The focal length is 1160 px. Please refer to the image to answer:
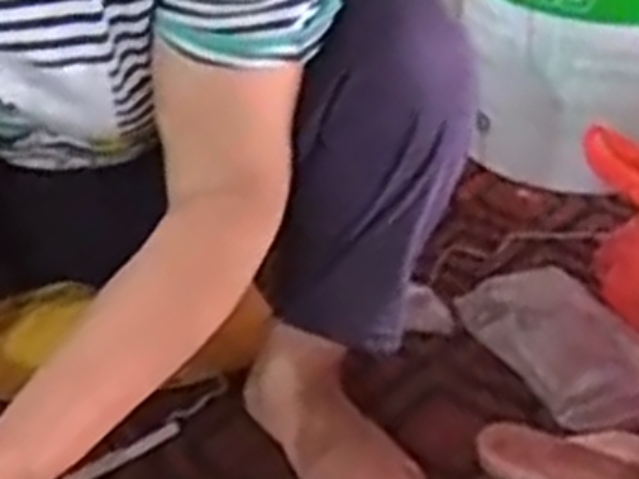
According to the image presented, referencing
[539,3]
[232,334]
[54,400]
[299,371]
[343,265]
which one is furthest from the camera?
[539,3]

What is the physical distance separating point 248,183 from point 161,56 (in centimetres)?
9.2

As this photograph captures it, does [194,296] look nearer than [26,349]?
Yes

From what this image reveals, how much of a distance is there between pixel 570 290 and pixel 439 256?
5.44 inches

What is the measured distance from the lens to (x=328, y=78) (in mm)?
703

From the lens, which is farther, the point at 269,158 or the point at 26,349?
the point at 26,349

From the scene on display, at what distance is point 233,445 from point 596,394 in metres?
0.292

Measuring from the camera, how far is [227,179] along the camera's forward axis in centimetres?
69.8

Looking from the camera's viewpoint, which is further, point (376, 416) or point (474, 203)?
point (474, 203)

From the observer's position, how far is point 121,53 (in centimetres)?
66.7

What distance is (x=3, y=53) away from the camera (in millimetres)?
660

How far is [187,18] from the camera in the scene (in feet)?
2.145

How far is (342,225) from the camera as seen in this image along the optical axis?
0.748m

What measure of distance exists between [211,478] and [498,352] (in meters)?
0.259

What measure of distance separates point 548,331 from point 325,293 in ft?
0.896

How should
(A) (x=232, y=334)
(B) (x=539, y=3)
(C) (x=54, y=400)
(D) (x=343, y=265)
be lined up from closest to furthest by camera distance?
(C) (x=54, y=400), (D) (x=343, y=265), (A) (x=232, y=334), (B) (x=539, y=3)

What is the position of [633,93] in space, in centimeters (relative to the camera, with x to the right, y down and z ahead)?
(32.3, -15.0, 117.0)

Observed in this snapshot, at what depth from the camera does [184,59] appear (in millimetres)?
666

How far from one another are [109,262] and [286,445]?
21.6 centimetres

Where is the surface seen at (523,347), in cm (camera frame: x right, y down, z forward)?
(16.9, 8.9, 95.4)

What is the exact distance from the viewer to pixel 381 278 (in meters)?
0.762

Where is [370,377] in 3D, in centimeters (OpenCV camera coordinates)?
(4.2, 11.1, 94.4)

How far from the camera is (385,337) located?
0.779 m
